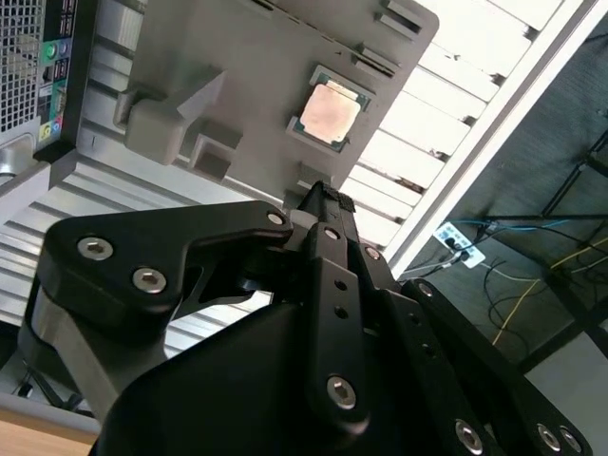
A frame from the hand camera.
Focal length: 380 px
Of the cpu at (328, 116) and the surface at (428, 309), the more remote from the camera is the cpu at (328, 116).
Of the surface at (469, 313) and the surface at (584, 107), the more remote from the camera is the surface at (469, 313).
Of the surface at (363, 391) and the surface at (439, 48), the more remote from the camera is the surface at (439, 48).
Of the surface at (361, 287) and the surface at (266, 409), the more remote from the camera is the surface at (361, 287).
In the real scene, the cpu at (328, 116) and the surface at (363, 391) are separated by 28.6 cm, point to point.
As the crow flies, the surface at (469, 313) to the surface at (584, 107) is 86.6 cm.
